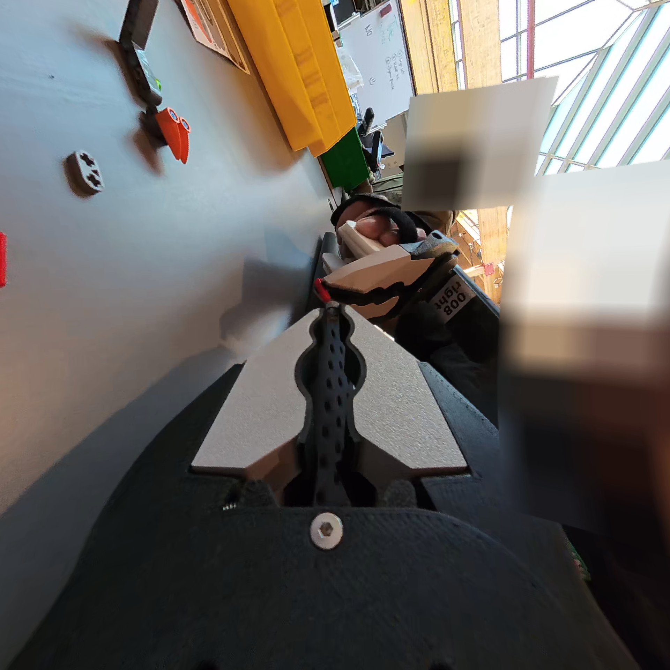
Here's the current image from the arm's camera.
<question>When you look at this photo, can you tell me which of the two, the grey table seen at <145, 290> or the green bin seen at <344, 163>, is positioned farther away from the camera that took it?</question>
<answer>green bin</answer>
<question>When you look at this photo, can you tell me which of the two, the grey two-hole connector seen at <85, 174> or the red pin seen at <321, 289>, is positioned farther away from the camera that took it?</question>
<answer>red pin</answer>
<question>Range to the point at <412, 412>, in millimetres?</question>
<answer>78</answer>
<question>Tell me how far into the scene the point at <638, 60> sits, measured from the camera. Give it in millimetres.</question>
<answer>4379</answer>
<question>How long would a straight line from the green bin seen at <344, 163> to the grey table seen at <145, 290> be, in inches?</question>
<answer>29.8</answer>
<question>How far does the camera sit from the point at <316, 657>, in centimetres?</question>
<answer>3.8</answer>
